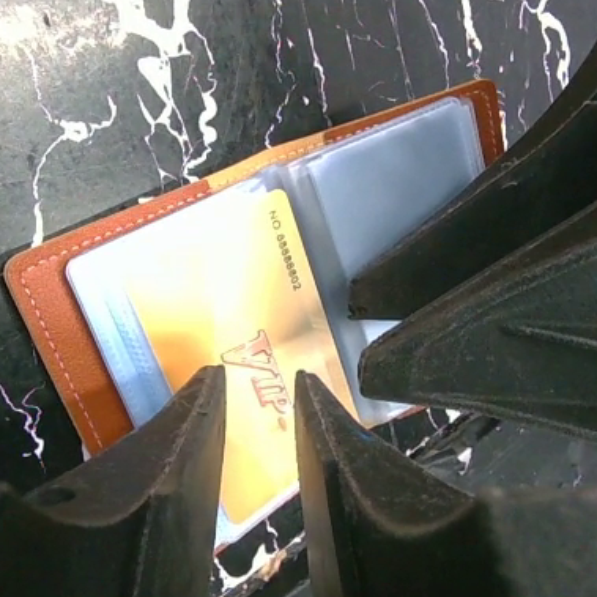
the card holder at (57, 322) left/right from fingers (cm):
left: 4.9
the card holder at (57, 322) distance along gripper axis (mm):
12
